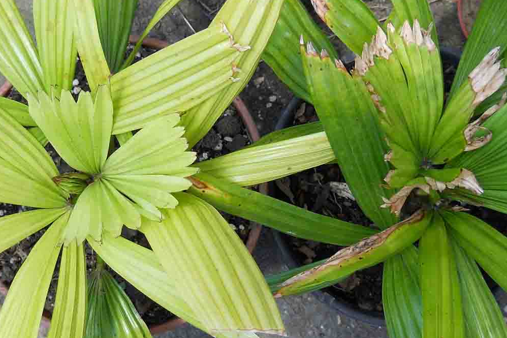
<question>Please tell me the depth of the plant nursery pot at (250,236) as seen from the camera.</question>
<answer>The camera is separated from the plant nursery pot at (250,236) by 507mm.</answer>
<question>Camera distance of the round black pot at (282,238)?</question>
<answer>The camera is separated from the round black pot at (282,238) by 485mm.</answer>
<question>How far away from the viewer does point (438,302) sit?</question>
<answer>Point (438,302) appears at a camera distance of 362mm.</answer>
